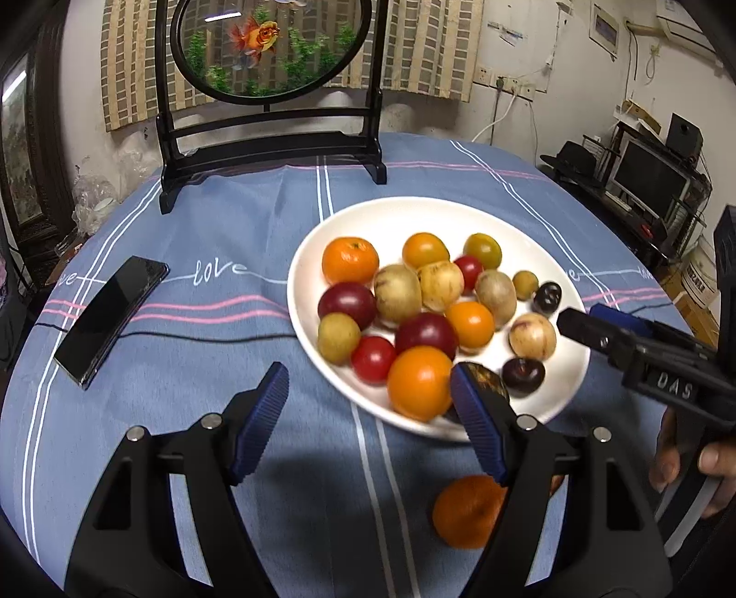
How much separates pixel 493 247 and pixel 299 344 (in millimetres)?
186

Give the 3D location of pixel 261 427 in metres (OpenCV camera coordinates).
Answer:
(-0.036, 0.046, 0.083)

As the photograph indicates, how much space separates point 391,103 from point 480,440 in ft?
3.714

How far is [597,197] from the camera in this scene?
0.799 meters

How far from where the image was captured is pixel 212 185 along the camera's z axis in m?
0.370

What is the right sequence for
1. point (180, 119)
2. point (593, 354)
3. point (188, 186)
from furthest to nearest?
point (180, 119)
point (188, 186)
point (593, 354)

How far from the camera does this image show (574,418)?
6.22 inches

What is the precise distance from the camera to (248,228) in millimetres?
288

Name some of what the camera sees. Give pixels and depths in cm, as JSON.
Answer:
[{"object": "orange", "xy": [467, 511], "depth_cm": 10.0}, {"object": "counter", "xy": [230, 221], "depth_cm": 29.6}]

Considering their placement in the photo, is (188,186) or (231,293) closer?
(231,293)

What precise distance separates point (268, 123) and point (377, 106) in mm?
717

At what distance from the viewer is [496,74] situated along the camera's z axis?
0.833 m

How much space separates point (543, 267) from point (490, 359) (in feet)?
0.417

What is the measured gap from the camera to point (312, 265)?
0.224m

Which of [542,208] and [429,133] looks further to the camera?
[429,133]

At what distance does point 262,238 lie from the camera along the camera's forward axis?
27.9cm

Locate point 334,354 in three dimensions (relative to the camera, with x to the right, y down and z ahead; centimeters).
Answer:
(-1.9, 3.5, 15.4)

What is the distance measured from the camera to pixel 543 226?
1.127 feet
